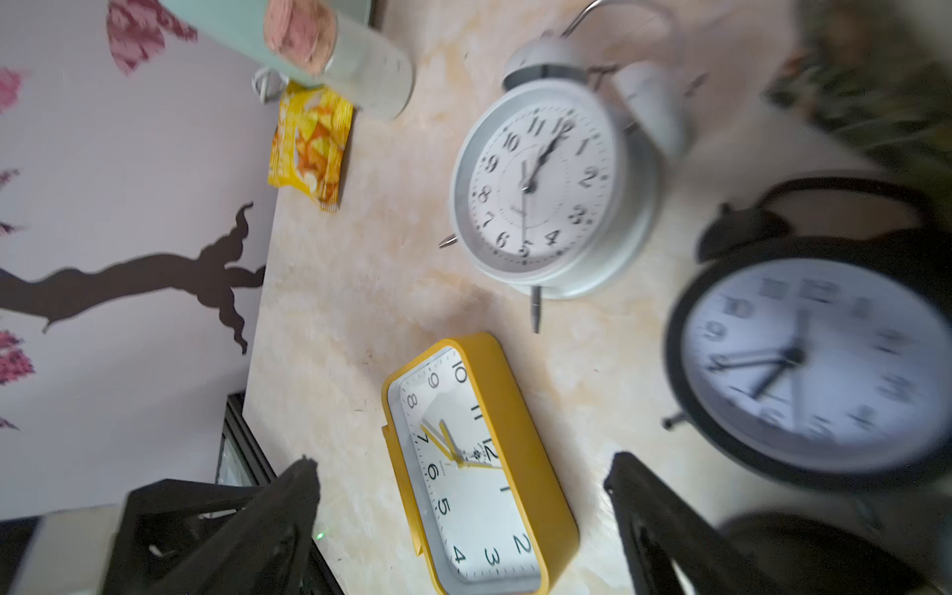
### If a level laser beam moves upward across the image from its bottom, which of the black clock near (x=808, y=361) or the white twin-bell clock near (x=546, y=185) does it cross first?
The black clock.

### Suppose someone nudged the white twin-bell clock near (x=546, y=185) farther from the gripper. In the camera's view, would it shift left or right?
Right.

### If the camera photo were rotated 180 degrees, which side of the black clock near (x=808, y=361) would the white twin-bell clock near (x=546, y=185) appear on: left or right?
Right.

### Suppose the black clock near (x=808, y=361) moved straight down the image without any sideways drift. Would it end up in the right half of the frame?
Yes.

